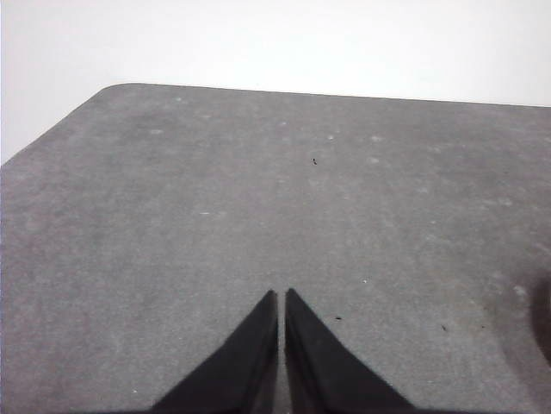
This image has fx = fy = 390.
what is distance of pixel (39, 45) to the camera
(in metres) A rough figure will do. 0.65 m
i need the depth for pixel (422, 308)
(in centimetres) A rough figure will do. 28 cm
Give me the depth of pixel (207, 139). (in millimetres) 511 mm
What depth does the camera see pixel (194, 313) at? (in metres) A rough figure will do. 0.27 m
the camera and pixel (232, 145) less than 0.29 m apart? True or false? False
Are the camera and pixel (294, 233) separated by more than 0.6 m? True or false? False
